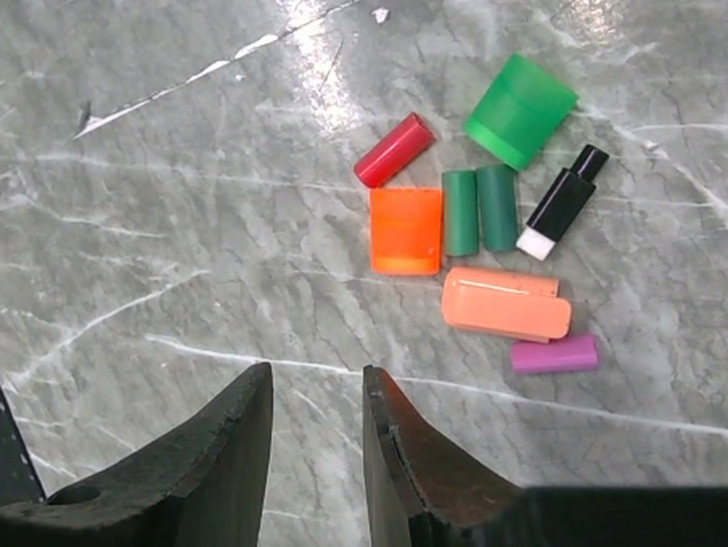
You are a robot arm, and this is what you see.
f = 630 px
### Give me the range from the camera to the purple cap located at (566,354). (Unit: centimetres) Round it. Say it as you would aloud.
twenty-two centimetres

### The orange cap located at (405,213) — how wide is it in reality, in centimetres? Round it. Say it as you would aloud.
three centimetres

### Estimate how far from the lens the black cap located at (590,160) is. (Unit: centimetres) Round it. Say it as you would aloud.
twenty-one centimetres

